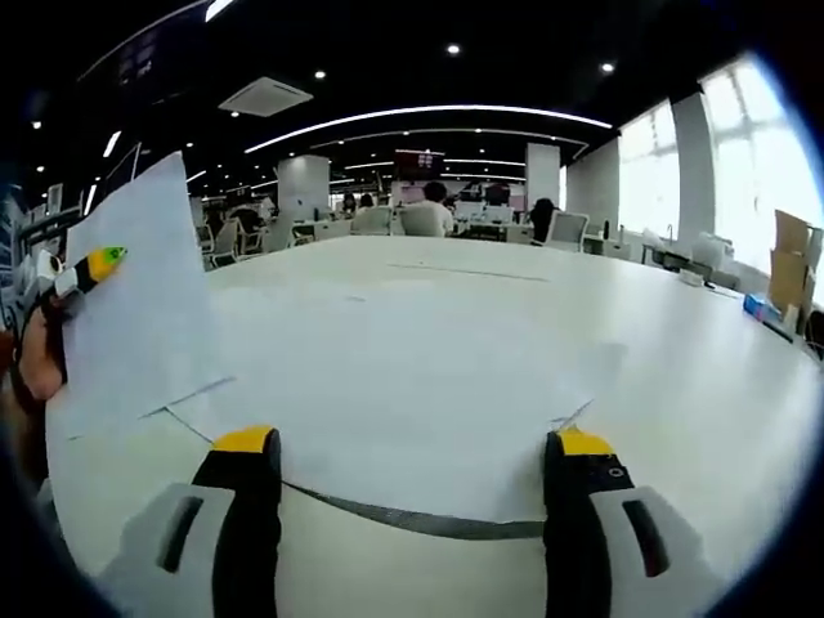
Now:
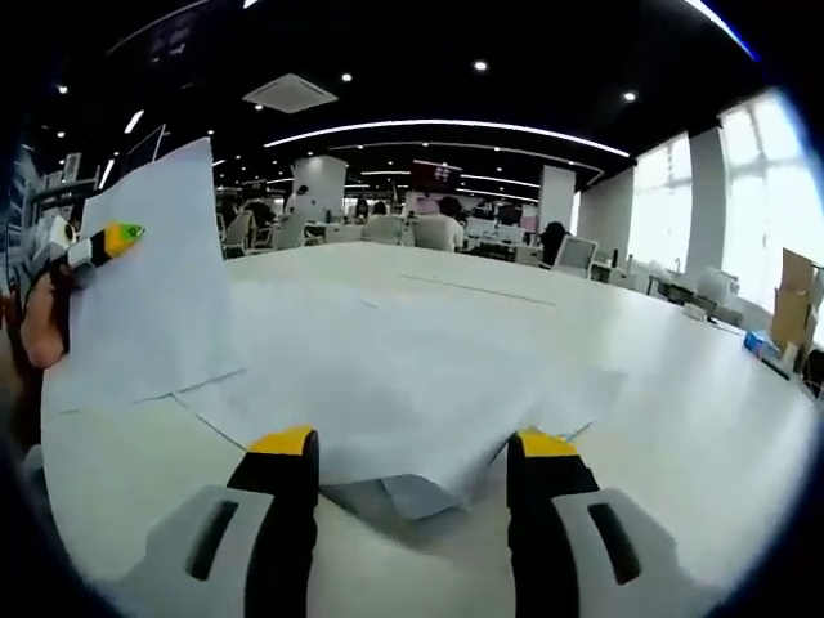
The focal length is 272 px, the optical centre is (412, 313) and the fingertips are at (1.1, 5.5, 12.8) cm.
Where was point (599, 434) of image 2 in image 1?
[603, 413]
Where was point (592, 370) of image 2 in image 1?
[591, 346]
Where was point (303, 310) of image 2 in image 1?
[289, 312]
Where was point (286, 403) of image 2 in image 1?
[272, 406]
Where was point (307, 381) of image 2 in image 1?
[292, 383]
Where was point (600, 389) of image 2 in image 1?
[600, 366]
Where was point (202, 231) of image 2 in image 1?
[180, 245]
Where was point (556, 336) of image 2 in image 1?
[551, 314]
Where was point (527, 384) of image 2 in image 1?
[521, 368]
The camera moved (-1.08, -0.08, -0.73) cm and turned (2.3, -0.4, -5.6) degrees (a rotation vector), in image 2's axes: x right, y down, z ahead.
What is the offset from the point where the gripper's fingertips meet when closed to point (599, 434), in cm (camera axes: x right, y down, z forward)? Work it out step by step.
In image 1: (603, 413)
Lens distortion: too large to triangulate
Depth by eye: about 13.3 cm
Right of the camera: about 12.2 cm
Down from the camera: about 7.9 cm
Offset = (right, down, depth) - fingertips = (12.2, 7.9, 13.3) - (1.1, 5.5, 12.8) = (11.1, 2.4, 0.5) cm
If I closed now, would that point be between the fingertips? no
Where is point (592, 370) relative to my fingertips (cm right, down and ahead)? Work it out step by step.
In image 1: (591, 346)
Lens distortion: too large to triangulate
Depth by eye: about 21.7 cm
Right of the camera: about 17.5 cm
Down from the camera: about 5.5 cm
Offset = (right, down, depth) - fingertips = (17.5, 5.5, 21.7) - (1.1, 5.5, 12.8) = (16.4, 0.0, 8.9) cm
If I closed now, would that point be between the fingertips? no
